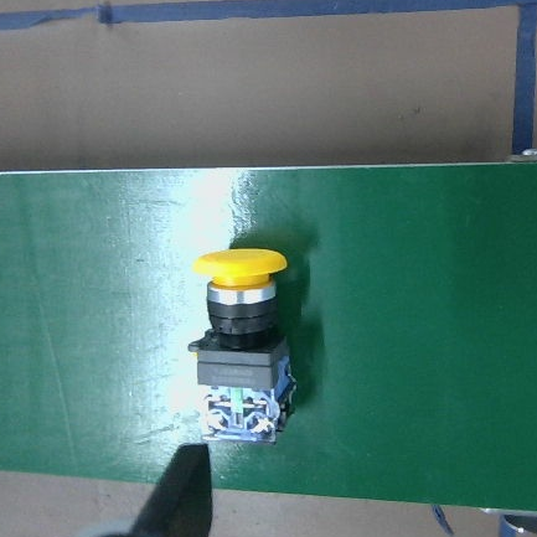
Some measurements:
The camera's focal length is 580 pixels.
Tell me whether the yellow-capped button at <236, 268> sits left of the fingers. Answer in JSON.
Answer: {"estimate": true}
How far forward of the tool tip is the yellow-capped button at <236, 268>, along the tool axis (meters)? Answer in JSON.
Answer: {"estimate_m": 0.086}
